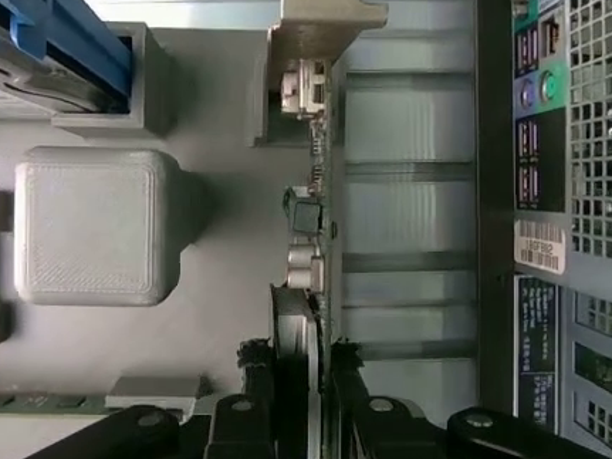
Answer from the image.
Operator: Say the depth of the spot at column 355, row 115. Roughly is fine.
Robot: 25 cm
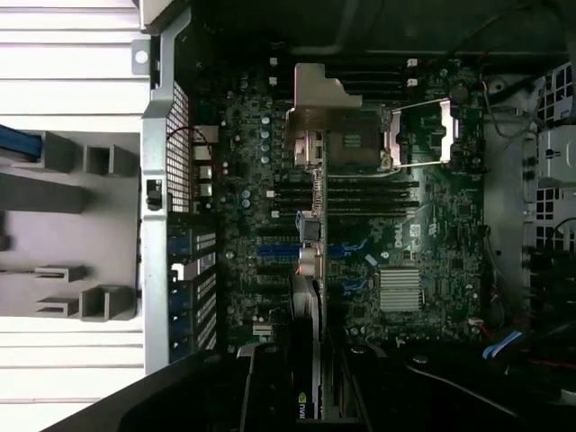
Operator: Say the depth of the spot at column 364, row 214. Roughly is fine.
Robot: 38 cm
